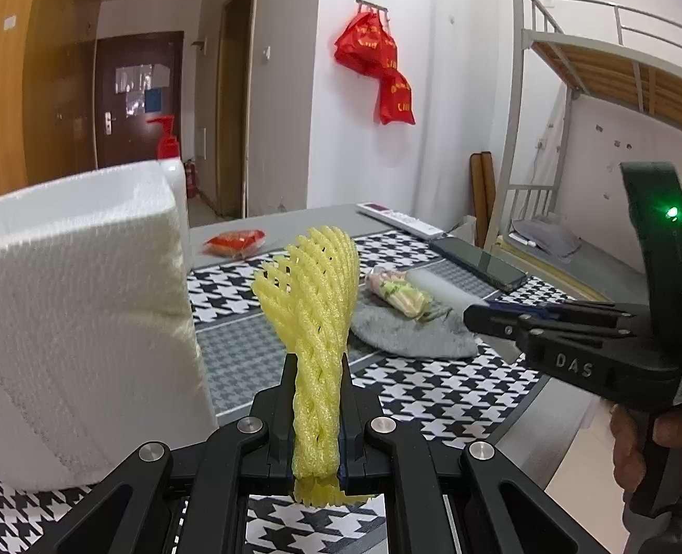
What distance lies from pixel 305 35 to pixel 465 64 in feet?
3.80

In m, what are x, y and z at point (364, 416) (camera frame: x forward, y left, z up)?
(0.088, -0.008, -0.041)

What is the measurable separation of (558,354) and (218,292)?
1.091 ft

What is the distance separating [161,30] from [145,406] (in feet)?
13.34

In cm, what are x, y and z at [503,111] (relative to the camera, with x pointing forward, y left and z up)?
(201.6, -127.9, 126.8)

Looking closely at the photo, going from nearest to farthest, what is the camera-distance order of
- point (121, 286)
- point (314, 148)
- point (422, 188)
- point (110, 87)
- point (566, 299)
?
point (121, 286) → point (566, 299) → point (314, 148) → point (422, 188) → point (110, 87)

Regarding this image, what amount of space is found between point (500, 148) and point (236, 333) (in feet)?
8.29

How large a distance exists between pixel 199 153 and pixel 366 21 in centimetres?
257.2

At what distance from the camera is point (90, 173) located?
18.8 centimetres

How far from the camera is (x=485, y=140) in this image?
2141 mm

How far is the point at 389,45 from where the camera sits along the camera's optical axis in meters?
1.22

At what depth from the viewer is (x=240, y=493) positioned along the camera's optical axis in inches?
2.43

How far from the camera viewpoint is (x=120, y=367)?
0.366 feet

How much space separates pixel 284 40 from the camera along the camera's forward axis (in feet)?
4.38

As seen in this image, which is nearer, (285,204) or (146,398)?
(146,398)

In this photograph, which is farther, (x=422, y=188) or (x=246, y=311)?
(x=422, y=188)

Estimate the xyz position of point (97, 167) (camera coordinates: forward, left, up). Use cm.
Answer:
(267.0, 269.6, 124.7)

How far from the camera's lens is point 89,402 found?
0.352 feet

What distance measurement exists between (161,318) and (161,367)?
0.03 m

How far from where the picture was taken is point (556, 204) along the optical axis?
6.097 ft

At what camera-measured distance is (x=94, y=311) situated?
0.10m

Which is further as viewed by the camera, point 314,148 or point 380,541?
point 314,148

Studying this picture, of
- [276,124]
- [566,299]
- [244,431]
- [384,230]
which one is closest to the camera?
[244,431]
